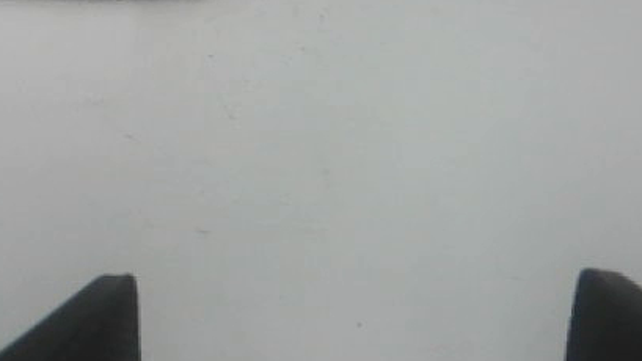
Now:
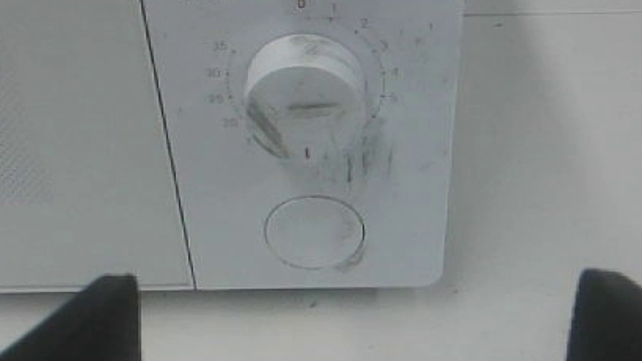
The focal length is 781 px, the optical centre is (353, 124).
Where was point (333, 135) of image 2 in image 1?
out of view
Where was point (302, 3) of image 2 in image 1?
out of view
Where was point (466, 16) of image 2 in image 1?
out of view
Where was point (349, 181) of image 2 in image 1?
out of view
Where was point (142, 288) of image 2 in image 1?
out of view
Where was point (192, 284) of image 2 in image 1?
out of view
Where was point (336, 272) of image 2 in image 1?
out of view
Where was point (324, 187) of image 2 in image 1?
out of view
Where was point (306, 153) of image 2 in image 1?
out of view
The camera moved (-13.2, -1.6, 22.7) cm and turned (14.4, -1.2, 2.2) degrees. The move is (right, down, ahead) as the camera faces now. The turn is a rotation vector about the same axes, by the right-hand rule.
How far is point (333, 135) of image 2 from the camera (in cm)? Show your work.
Same point in image 1: out of view, so can't triangulate
Estimated depth: about 23.4 cm
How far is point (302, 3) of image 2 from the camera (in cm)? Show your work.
Same point in image 1: out of view, so can't triangulate
Estimated depth: about 22.7 cm
